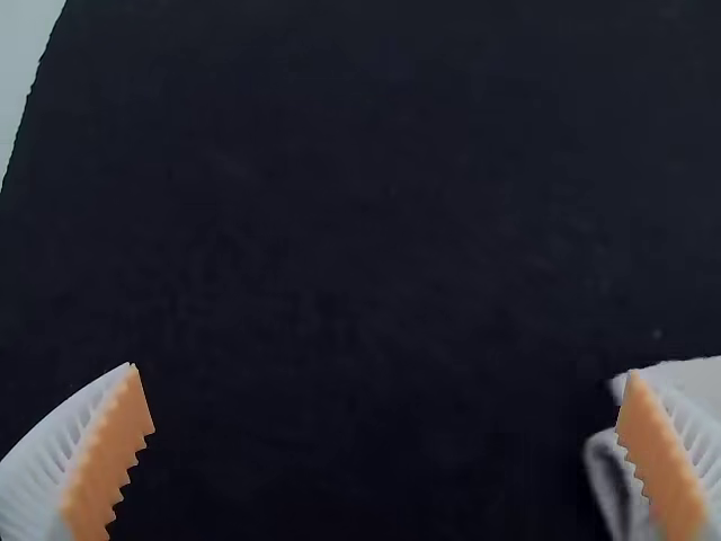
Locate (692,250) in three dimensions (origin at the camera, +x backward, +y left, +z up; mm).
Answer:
(-273, -150, 15)

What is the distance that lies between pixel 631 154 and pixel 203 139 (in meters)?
0.218

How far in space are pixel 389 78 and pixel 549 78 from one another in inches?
3.66

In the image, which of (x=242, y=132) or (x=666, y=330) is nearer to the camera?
(x=666, y=330)

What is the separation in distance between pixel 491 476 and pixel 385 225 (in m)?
0.111

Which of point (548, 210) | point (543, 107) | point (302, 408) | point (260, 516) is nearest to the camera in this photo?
point (260, 516)

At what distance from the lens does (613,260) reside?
26.3cm

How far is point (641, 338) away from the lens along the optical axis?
24.4cm

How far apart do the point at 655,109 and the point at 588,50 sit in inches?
2.31

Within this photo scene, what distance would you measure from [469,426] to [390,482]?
36 millimetres

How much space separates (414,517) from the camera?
0.199 meters

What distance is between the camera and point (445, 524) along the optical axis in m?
0.198

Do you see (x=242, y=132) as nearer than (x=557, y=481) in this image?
No

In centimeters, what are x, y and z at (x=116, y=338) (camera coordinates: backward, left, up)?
(-21.9, 10.5, -2.2)

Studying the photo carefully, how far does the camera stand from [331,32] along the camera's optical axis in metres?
0.326

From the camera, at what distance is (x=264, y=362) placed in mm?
222

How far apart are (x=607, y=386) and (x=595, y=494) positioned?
45 millimetres

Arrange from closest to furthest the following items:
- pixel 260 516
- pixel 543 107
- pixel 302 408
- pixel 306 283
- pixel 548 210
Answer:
pixel 260 516, pixel 302 408, pixel 306 283, pixel 548 210, pixel 543 107

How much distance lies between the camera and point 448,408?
221 millimetres

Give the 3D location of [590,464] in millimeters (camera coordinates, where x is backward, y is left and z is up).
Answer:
(-214, -76, -69)

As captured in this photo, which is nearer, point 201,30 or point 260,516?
point 260,516

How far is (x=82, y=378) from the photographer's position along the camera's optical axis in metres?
0.208

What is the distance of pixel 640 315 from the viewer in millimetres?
251
